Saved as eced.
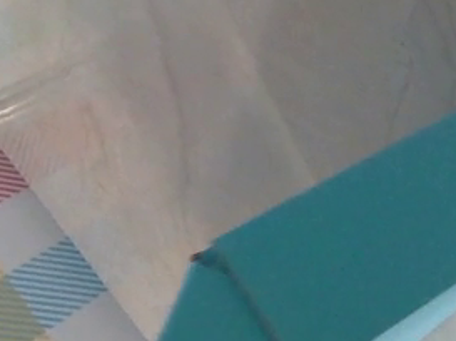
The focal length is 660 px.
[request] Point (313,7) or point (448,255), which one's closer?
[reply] Point (448,255) is in front.
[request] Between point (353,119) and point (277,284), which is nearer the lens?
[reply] Point (277,284) is closer to the camera.
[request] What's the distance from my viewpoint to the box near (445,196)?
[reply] I'd estimate 12.2 centimetres.
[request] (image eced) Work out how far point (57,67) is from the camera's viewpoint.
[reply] 52.4 centimetres.
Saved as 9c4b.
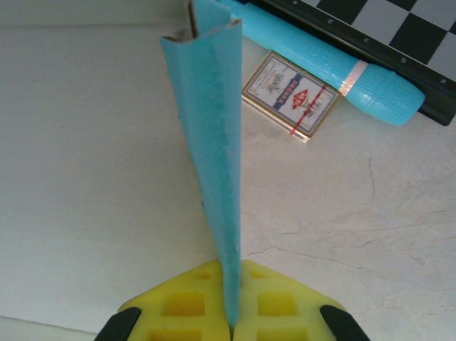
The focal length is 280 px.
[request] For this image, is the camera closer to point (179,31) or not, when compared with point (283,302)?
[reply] No
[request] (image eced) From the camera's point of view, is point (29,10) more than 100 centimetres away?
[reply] No
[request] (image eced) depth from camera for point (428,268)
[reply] Approximately 11.4 centimetres.
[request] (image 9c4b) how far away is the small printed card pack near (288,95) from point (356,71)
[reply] About 6.6 centimetres apart.
